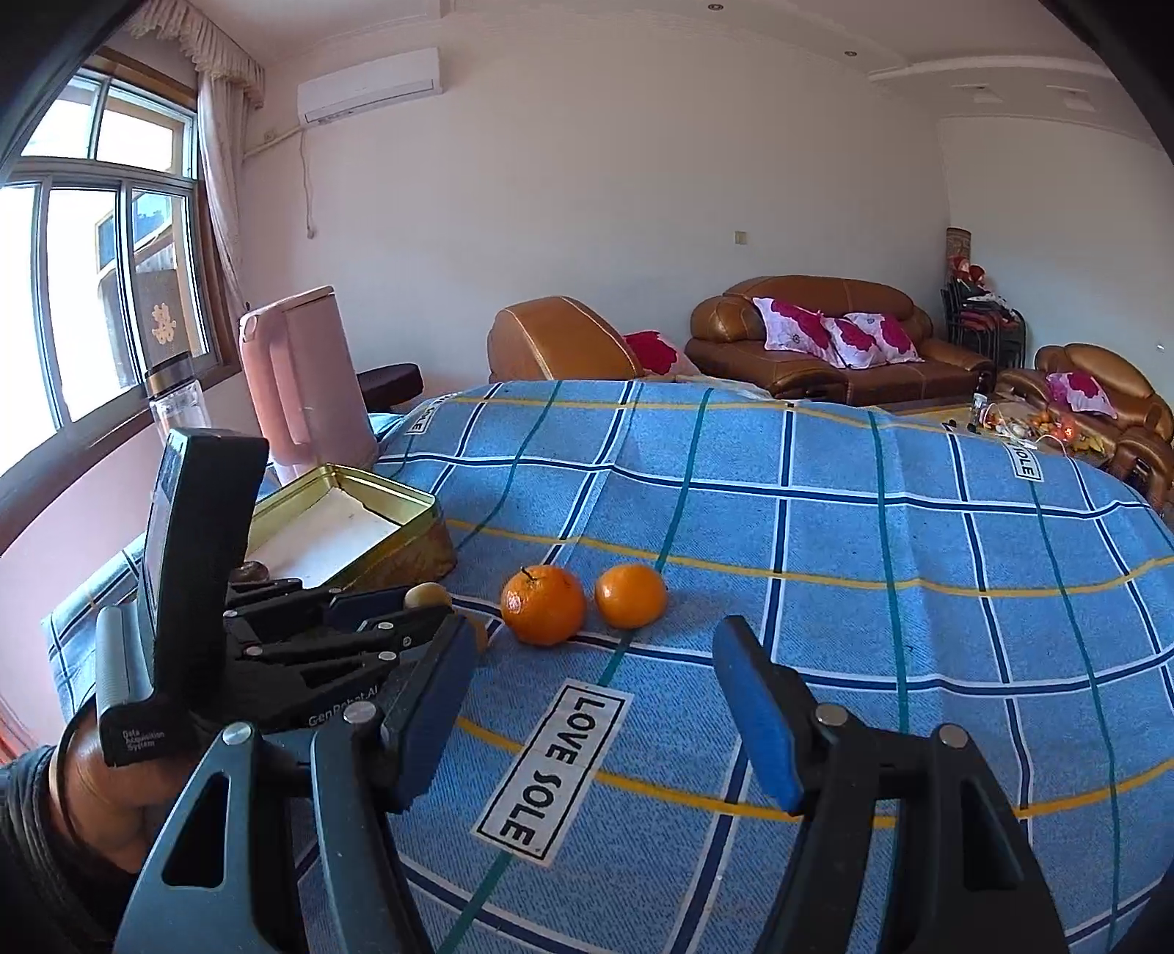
[request] To push the pink kettle aside, should the gripper travel along the right or left part of the frame?
[reply] left
[request] Suppose the pink kettle gets packed so it sits right over the larger orange seen at 544,604. In the photo, does the pink kettle move left or right?
[reply] right
[request] If a function returns true when its first argument is nearer the camera, does `check(the larger orange seen at 544,604, the pink kettle)` return true?
[reply] yes
[request] If the arm drove the camera straight at either of the larger orange seen at 544,604 or the pink kettle at the same speed, which would leave less time to stop before impact?
[reply] the larger orange
[request] After a top-bottom mirror of this image, would the part of the blue plaid cloth seen at 927,588 sit in the left or right half?
[reply] right
